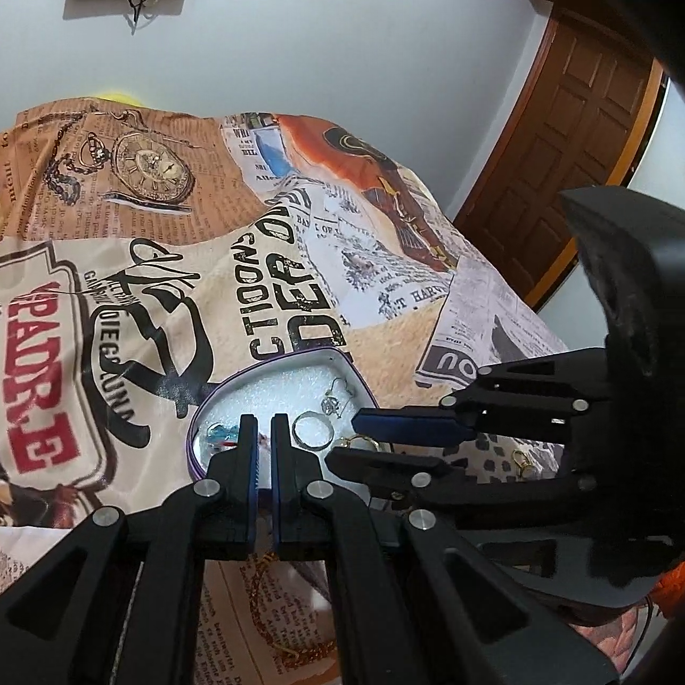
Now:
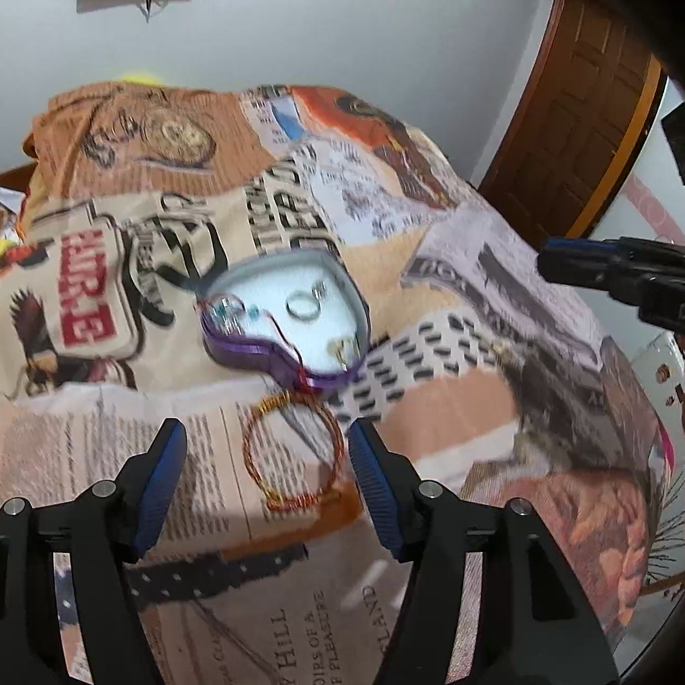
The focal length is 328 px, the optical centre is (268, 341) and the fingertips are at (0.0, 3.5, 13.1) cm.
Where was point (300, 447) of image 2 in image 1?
[310, 594]
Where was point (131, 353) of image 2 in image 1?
[99, 480]
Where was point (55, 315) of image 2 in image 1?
[1, 430]
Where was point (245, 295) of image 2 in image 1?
[240, 416]
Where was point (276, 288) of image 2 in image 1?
[277, 402]
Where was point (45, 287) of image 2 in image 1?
out of view
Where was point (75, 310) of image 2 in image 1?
[25, 426]
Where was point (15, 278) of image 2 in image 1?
out of view
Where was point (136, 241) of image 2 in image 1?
[98, 323]
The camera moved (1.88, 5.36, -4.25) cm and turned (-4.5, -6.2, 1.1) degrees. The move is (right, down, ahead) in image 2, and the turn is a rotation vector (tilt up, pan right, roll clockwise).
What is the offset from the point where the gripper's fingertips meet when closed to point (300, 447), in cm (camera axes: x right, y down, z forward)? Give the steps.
In image 1: (310, 594)
Lens distortion: too large to triangulate
Depth by eye ≈ 16.9 cm
Right of the camera ≈ 1.7 cm
Down from the camera ≈ 5.7 cm
From the fingertips = (right, down, depth) - fingertips = (1.7, 5.7, 16.9) - (0.0, 3.5, 13.1) = (1.7, 2.2, 3.8) cm
Between the fingers? no
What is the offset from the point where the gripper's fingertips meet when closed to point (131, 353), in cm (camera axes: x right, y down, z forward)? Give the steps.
In image 1: (99, 480)
Lens distortion: too large to triangulate
Depth by eye ≈ 19.7 cm
Right of the camera ≈ -8.8 cm
Down from the camera ≈ 0.7 cm
From the fingertips = (right, down, depth) - fingertips = (-8.8, 0.7, 19.7) - (0.0, 3.5, 13.1) = (-8.8, -2.8, 6.6) cm
Between the fingers? no
